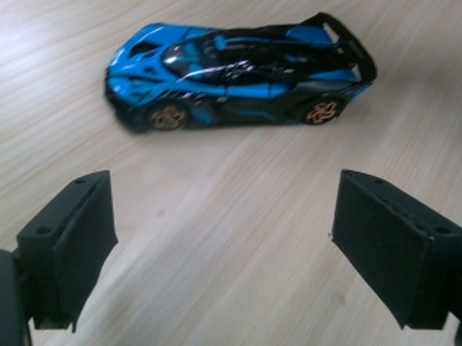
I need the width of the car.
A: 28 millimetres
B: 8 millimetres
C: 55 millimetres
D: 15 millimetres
C
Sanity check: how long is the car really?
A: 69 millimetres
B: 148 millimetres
B
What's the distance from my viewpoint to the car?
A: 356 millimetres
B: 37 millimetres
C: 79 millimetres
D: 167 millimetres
D
